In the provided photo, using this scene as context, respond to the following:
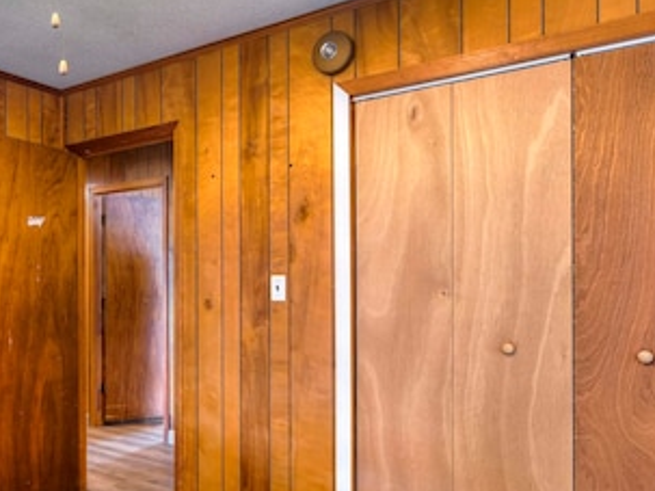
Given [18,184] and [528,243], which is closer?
[528,243]

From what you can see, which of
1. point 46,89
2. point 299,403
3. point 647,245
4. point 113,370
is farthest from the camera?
point 113,370

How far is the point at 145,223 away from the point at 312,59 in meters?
3.22

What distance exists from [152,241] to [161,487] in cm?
261

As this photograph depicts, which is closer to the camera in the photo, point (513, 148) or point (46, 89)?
point (513, 148)

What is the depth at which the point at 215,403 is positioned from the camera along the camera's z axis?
2.85 metres

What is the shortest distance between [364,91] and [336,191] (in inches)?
16.6

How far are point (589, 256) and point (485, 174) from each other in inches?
17.7

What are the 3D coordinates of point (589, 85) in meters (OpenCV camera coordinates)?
(0.83, -0.52, 2.31)

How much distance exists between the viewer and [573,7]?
7.77ft

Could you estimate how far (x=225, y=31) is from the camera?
282 cm

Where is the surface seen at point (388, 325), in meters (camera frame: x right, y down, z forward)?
(0.22, 0.34, 2.53)

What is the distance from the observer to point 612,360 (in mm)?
2216

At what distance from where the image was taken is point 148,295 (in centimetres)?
538

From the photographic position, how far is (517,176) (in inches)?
93.6

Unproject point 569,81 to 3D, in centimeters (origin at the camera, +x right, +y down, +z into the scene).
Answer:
(78, -55, 234)

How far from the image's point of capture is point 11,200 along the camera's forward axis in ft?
9.45

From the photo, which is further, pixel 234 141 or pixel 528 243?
pixel 234 141

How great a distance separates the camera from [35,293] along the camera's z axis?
300cm

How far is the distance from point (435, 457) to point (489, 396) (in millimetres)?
320

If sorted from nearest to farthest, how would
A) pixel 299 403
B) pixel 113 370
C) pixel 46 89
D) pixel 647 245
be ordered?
1. pixel 647 245
2. pixel 299 403
3. pixel 46 89
4. pixel 113 370

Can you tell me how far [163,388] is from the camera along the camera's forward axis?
5.37m

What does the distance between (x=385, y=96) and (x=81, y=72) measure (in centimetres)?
172
